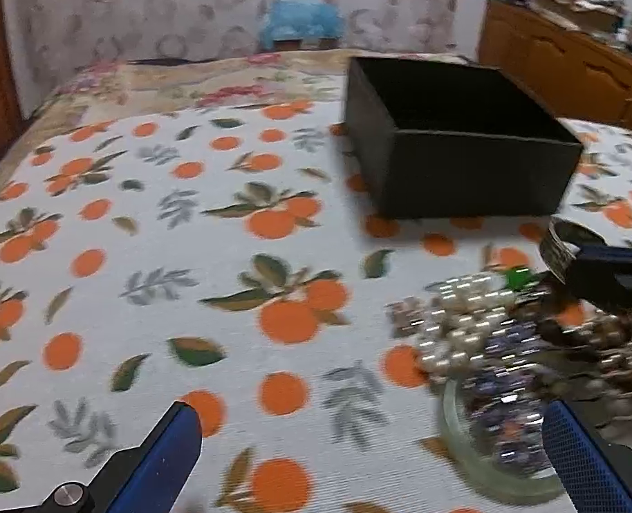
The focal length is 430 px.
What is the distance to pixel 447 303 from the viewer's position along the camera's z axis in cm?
18.3

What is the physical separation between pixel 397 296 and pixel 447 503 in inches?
3.89

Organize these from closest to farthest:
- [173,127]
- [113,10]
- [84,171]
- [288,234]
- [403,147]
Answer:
[403,147] → [288,234] → [84,171] → [173,127] → [113,10]

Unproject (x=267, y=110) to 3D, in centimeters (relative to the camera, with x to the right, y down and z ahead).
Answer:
(-4.2, -11.9, 33.4)

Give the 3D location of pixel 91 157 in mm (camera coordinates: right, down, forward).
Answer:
(-175, -77, 290)

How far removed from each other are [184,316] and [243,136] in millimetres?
167

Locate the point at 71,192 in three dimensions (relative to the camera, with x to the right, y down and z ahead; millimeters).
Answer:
(-171, -46, 259)

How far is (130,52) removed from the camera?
1.778m

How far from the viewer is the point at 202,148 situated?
0.295 metres

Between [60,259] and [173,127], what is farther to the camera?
[173,127]

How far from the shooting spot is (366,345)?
178 mm

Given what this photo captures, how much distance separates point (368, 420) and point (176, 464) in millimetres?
80

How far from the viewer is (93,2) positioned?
155.4 centimetres

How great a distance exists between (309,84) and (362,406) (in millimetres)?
1164

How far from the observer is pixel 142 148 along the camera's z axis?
0.298 meters

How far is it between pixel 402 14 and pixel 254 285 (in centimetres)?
213.1

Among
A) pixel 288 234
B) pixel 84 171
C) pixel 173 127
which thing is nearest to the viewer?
pixel 288 234

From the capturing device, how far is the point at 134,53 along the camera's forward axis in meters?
1.788

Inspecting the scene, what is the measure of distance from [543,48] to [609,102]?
0.486 meters

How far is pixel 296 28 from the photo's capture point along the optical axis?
1.811 m

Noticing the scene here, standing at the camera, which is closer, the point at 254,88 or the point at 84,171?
the point at 84,171

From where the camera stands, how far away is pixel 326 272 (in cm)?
20.9

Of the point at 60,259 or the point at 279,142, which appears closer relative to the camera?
the point at 60,259
